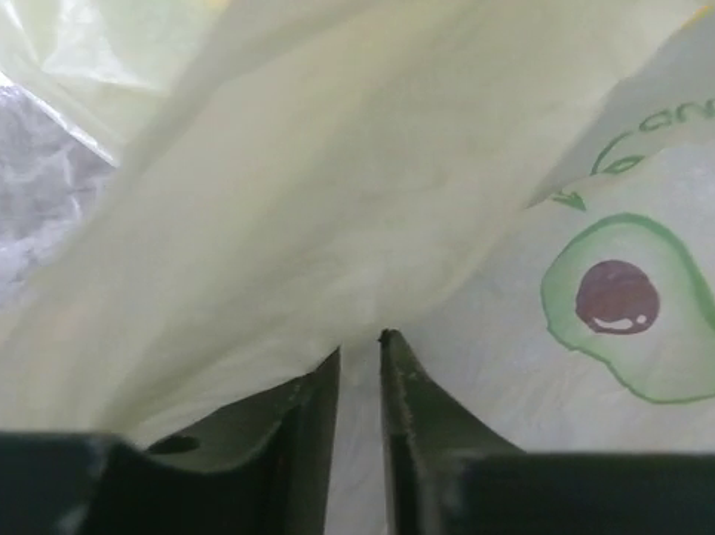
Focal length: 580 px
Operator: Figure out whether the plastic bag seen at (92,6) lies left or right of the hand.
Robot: left
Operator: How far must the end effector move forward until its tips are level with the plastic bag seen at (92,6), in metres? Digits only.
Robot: 0.064
